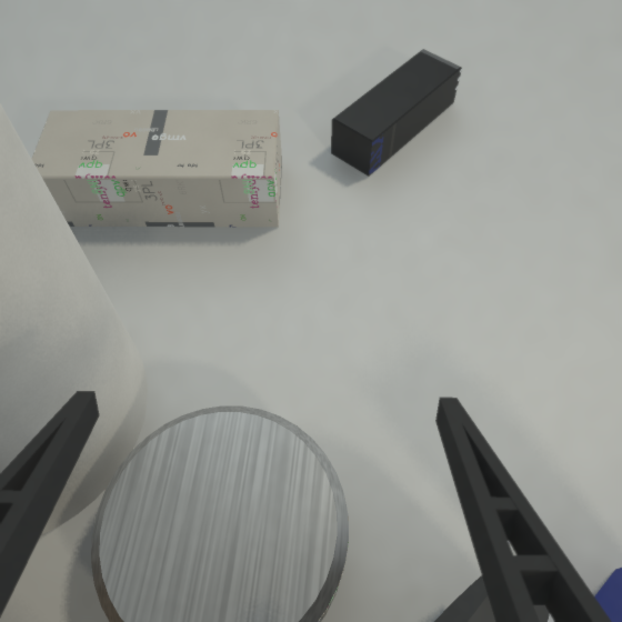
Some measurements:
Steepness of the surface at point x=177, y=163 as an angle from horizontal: 0 deg
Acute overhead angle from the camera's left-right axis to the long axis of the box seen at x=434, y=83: 48 deg
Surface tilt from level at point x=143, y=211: 90 deg
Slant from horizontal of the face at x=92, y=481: 89 deg
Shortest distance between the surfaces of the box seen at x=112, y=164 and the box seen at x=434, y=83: 0.03 meters
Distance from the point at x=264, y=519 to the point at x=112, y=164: 0.18 meters
